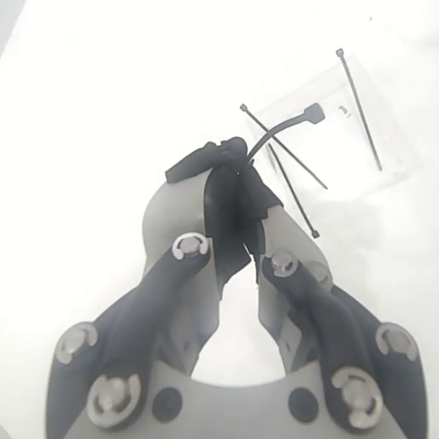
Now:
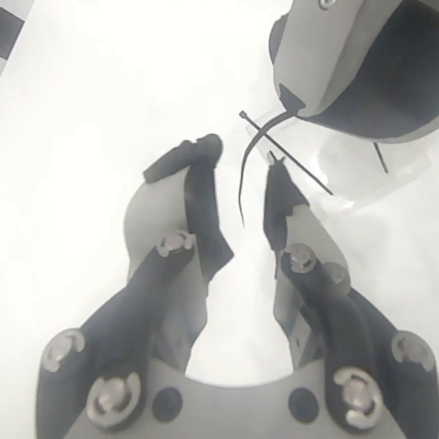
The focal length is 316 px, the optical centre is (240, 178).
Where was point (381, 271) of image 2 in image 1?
[371, 262]
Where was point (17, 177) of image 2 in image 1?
[20, 156]
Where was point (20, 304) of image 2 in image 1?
[23, 279]
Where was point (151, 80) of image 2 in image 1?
[156, 65]
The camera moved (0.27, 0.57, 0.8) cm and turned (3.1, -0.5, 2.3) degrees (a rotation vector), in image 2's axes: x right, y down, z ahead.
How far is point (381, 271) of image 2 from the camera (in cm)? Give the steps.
Same point in image 1: (371, 262)
Lens distortion: small
Without the rotation = (371, 262) rotated by (-3.1, 0.5, -2.3) degrees = (380, 275)
Shift in y = 275 - 271 = 4 px, too small to triangulate
Depth by eye: about 24.5 cm
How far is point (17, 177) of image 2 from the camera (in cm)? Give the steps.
Same point in image 1: (20, 156)
Lens distortion: small
Without the rotation = (20, 156) rotated by (-3.1, 0.5, -2.3) degrees = (24, 182)
Shift in x = 24 - 17 = 7 px, too small to triangulate
Depth by eye: about 37.8 cm
